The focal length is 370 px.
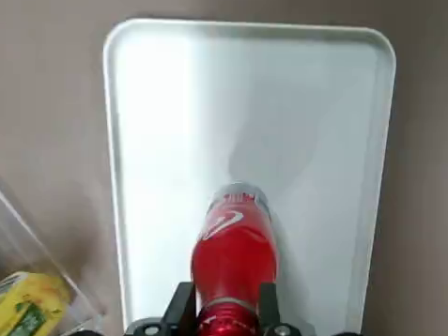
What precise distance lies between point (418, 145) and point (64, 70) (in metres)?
0.358

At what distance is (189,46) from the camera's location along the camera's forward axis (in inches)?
13.70

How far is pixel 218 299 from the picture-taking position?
155 millimetres

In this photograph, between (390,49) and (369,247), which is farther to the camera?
(369,247)

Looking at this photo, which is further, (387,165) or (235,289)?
(387,165)

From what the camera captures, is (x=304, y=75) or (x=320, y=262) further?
(x=320, y=262)

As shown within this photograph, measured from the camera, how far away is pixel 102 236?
391 millimetres

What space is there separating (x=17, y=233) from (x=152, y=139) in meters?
0.176

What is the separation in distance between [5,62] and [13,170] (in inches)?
4.04

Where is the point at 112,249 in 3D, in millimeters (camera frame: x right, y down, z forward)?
(-119, 89, 395)

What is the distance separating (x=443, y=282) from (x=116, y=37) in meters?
0.442

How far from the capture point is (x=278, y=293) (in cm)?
40.7

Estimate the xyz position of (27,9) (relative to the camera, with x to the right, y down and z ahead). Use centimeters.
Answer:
(-17.4, -14.2, 34.1)

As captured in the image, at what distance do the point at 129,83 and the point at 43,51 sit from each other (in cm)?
8.0

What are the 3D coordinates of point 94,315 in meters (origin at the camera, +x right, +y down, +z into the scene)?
(-0.146, 0.167, 0.412)

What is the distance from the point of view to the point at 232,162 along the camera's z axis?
373mm

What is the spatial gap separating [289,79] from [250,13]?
0.231 feet

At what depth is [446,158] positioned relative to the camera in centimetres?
37.1

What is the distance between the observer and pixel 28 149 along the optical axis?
37.0 centimetres

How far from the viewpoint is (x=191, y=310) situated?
0.454ft

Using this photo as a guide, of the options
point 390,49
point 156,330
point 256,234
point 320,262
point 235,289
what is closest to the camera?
point 156,330

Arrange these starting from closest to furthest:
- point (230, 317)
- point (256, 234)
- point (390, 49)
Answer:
point (230, 317), point (256, 234), point (390, 49)

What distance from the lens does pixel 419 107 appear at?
0.359 metres
